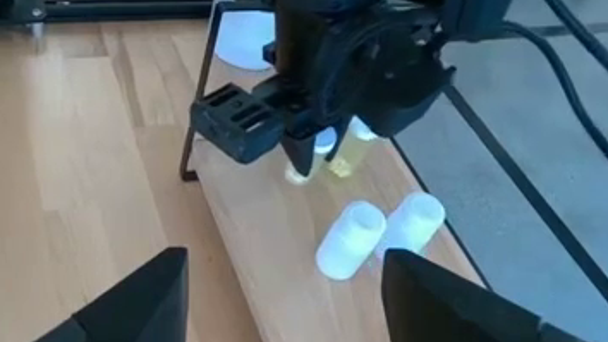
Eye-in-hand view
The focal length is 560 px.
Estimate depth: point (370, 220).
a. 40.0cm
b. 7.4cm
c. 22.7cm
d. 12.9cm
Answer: a.
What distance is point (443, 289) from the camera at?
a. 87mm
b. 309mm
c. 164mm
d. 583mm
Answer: a.
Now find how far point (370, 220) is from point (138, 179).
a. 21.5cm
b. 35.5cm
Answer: a.
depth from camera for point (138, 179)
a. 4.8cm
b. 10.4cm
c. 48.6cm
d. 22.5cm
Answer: c.
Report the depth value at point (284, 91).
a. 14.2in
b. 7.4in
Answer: a.
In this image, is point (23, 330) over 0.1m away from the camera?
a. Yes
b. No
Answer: a.
